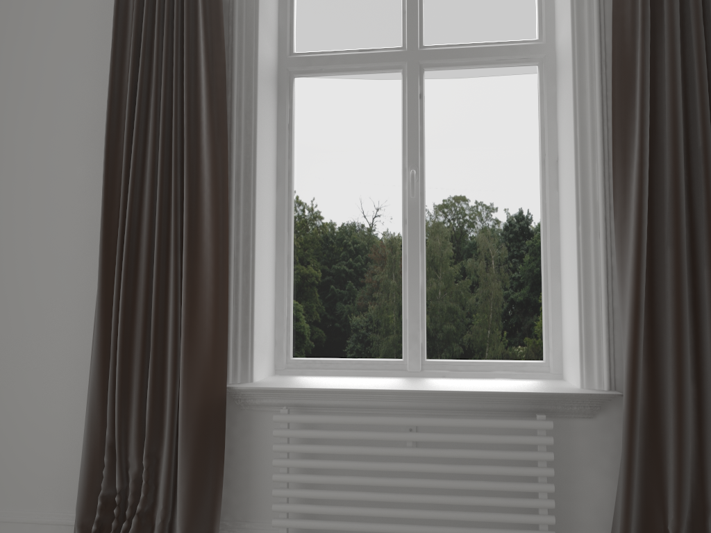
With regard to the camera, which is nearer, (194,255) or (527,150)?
(194,255)

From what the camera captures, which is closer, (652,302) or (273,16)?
(652,302)

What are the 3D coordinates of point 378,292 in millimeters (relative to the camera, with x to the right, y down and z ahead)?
(90, 104, 2465)

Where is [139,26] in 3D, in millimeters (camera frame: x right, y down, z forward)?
(-762, -851, 2178)

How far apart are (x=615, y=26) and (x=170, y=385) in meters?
1.86

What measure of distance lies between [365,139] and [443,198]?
1.32 feet

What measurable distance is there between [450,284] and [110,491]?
143 cm

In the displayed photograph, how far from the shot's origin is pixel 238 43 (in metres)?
2.25

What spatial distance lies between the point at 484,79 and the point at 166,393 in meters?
1.70

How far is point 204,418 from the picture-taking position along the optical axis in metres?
2.00

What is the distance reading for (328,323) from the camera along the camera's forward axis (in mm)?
2483

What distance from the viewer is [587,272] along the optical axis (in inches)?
80.4

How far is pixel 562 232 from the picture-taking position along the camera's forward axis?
2301 mm

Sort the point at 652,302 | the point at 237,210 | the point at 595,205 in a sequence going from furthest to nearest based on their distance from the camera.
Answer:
the point at 237,210 > the point at 595,205 > the point at 652,302

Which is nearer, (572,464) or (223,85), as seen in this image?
(572,464)

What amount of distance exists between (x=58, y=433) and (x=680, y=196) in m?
2.23

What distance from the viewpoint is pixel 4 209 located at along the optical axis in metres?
2.32

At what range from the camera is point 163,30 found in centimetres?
218

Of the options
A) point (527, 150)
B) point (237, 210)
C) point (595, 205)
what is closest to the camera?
point (595, 205)

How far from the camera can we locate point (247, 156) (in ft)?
7.32

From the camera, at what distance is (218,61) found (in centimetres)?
214

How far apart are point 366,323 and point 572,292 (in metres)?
0.79

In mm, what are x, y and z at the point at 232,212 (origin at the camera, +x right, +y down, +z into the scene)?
(-435, -194, 2187)
